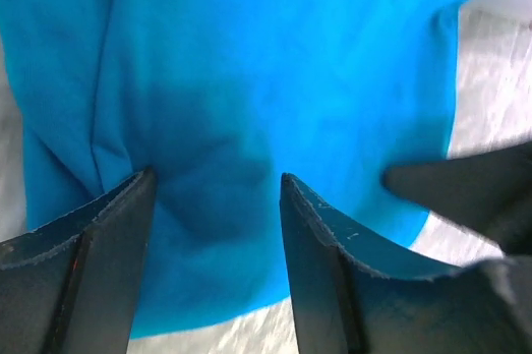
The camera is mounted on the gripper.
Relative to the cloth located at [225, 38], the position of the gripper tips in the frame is lower.
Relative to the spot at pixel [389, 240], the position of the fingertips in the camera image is higher.
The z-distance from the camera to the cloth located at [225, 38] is 6.1 in.
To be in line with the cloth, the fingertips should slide 0.1 in to the right.
